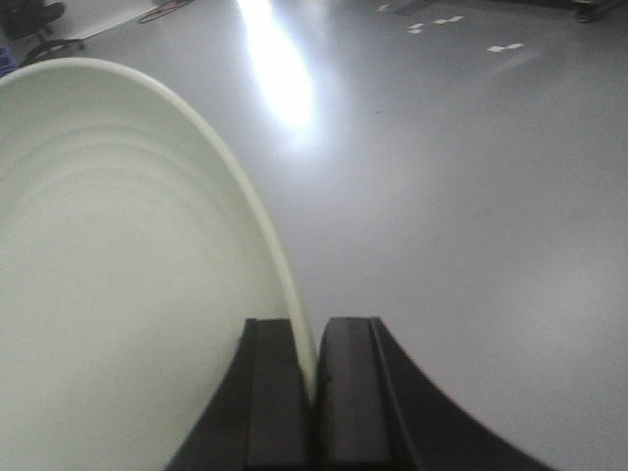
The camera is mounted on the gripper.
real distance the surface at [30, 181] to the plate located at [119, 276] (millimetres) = 53
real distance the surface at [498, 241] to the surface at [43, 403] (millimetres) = 1353
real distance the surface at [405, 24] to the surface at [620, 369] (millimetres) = 2375
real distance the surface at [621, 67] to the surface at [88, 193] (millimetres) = 2175
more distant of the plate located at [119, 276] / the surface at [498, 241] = surface at [498, 241]
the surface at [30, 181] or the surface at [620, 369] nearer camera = surface at [30, 181]
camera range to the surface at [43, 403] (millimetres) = 179
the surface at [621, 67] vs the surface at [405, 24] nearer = surface at [621, 67]
